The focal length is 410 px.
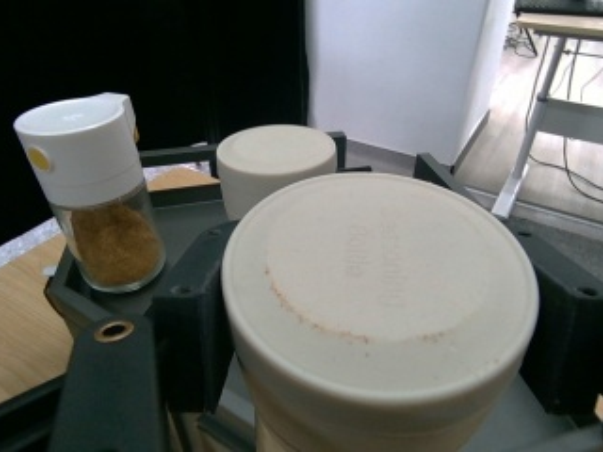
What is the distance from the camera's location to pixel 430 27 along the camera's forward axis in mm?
1720

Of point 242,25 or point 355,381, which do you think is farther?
point 242,25

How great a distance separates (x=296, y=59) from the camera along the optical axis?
1416mm

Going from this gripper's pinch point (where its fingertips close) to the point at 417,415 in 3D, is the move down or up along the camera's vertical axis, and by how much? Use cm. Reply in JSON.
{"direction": "down", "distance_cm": 1.9}

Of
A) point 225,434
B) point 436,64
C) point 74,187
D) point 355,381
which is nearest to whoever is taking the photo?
point 355,381

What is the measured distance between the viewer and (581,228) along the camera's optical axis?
1648 millimetres

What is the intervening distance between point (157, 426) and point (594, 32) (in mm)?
1573

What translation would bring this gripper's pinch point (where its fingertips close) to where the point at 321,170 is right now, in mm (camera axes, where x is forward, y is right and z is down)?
(65, -7, -33)

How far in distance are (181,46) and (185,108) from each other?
0.632 ft

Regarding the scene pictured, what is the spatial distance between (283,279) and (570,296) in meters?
0.051

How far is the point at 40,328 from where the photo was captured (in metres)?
0.432

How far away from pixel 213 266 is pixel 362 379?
3.6cm

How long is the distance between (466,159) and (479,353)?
90.11 inches

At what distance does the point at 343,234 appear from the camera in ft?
0.272

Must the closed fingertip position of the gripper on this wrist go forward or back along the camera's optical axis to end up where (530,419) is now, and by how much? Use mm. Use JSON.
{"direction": "forward", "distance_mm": 98}

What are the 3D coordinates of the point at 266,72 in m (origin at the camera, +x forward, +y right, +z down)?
(1.415, -0.117, -0.528)

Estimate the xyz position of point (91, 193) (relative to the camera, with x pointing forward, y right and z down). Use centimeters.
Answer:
(24.4, -12.1, -1.9)

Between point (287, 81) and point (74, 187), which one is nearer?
point (74, 187)

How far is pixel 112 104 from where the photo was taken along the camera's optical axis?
26.0 cm

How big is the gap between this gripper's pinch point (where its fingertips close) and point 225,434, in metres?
0.154

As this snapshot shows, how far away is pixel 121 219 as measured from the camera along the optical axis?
0.263m

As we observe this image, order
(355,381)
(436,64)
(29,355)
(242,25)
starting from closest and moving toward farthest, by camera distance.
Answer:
(355,381)
(29,355)
(242,25)
(436,64)

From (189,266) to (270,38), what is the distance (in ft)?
4.730

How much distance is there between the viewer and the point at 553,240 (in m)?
1.600

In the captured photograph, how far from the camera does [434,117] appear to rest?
1916 millimetres

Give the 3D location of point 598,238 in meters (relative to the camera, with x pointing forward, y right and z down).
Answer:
(1.595, 1.219, 0.050)

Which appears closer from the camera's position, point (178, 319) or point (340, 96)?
point (178, 319)
